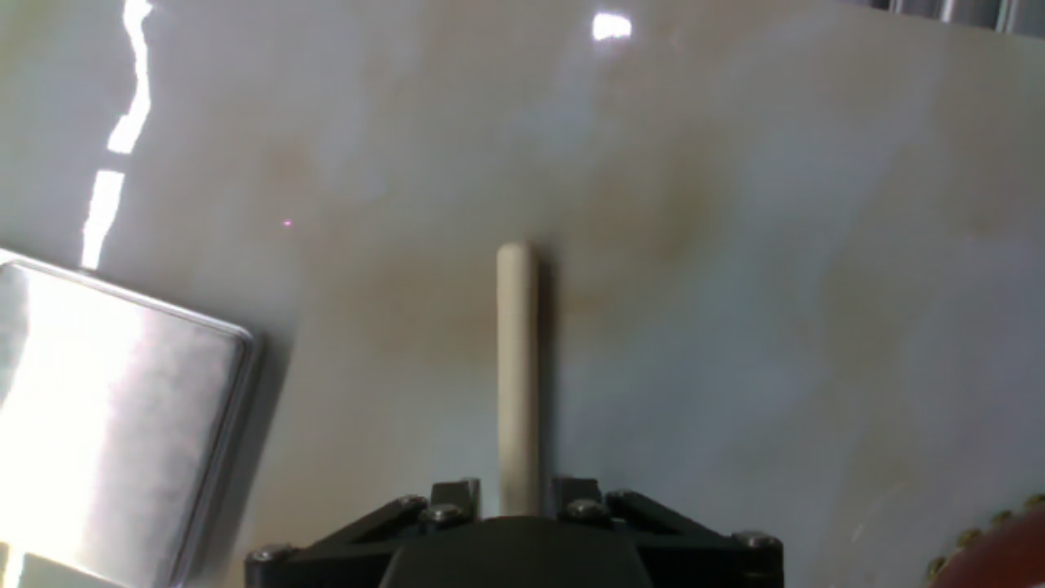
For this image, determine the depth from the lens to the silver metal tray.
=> Roughly 273mm.
